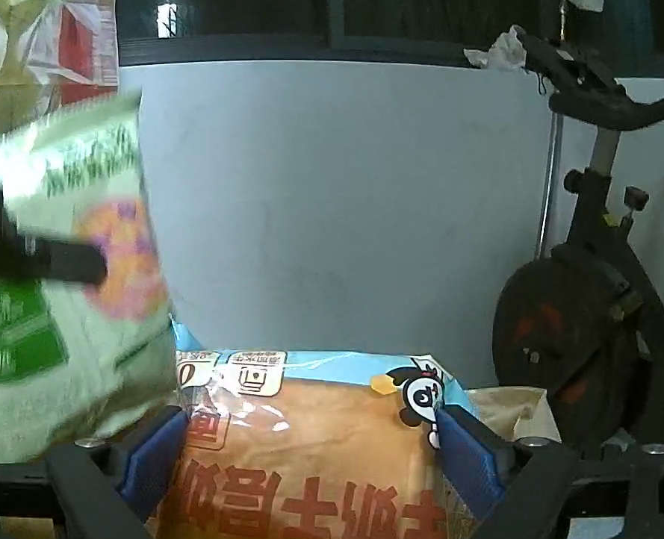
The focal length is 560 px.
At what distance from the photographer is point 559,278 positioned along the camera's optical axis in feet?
3.805

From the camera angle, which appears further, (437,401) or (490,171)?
(490,171)

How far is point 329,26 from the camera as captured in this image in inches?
49.26

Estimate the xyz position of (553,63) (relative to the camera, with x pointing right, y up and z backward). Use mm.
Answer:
(455, 420, -1023)

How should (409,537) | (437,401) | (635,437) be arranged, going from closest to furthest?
1. (409,537)
2. (437,401)
3. (635,437)

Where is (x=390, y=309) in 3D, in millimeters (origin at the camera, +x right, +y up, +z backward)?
(141, -96, -1350)

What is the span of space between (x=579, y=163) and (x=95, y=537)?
1.560 m

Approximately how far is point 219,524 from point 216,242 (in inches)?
41.71

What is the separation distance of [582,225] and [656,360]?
32.8 centimetres

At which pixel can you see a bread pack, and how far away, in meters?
[314, 458], 0.120 meters

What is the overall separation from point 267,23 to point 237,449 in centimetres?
129.8

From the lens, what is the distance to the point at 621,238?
3.351 feet

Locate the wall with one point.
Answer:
(337, 204)

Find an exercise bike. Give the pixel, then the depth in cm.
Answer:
(650, 293), 96.7 cm

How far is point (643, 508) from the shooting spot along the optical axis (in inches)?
2.57

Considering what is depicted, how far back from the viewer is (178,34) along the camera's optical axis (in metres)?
1.153

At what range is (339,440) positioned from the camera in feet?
0.405

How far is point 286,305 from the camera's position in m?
1.241

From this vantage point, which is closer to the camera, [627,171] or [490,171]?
[627,171]

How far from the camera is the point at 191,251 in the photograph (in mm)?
1122
